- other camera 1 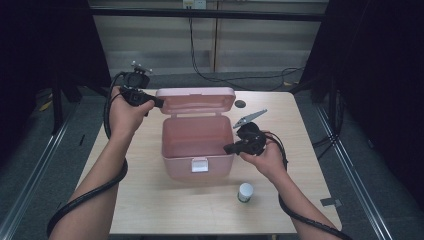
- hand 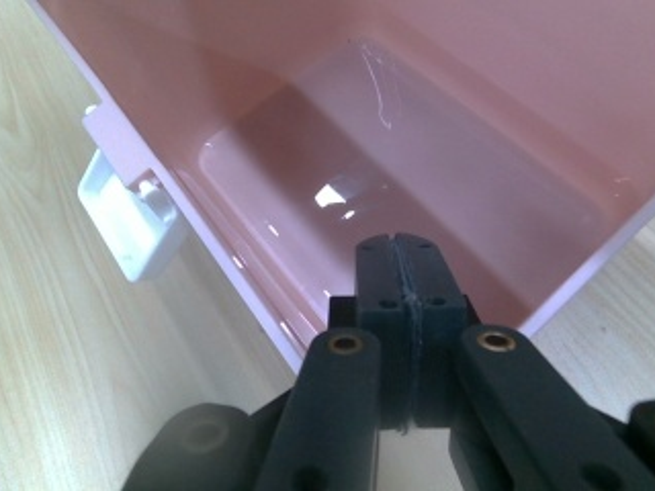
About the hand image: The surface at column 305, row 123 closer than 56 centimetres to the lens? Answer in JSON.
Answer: {"answer": true}
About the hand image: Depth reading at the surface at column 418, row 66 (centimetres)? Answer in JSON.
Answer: {"answer_cm": 27.3}
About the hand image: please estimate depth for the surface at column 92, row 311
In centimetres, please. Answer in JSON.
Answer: {"answer_cm": 25.7}
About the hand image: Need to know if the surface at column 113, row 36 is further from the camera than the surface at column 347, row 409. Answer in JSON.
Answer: {"answer": true}
